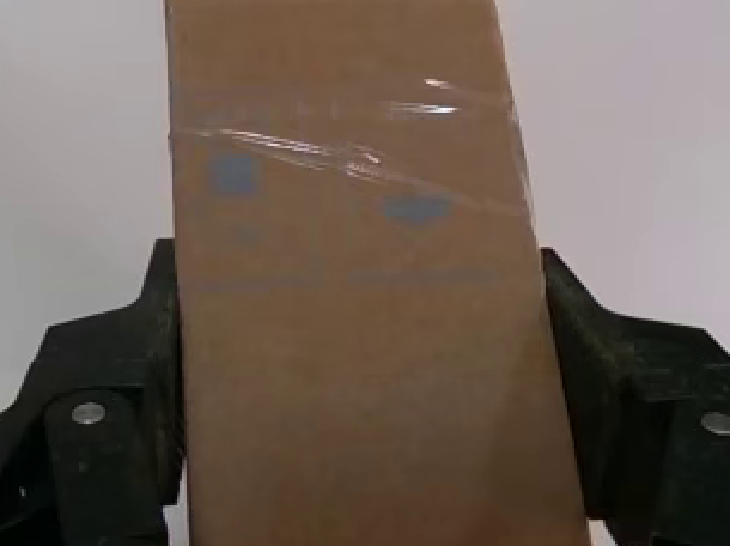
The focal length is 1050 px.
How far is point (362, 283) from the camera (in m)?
0.142
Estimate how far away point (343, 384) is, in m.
0.137
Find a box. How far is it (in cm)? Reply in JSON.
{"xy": [362, 374], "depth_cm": 13.8}
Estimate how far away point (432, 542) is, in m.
0.131
